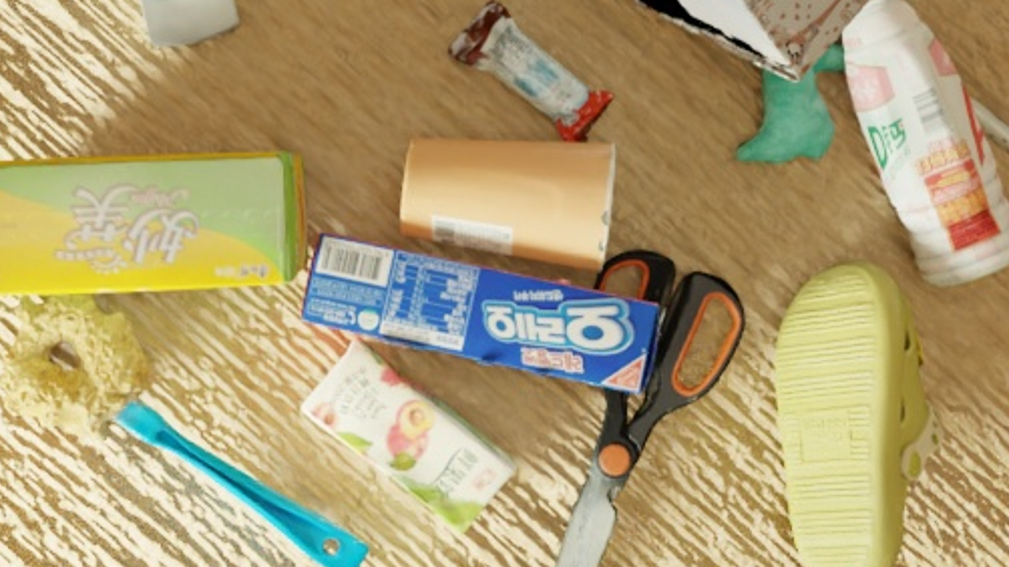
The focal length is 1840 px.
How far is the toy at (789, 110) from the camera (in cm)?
114.4
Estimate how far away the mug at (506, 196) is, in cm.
109.9
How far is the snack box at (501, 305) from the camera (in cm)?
108.7
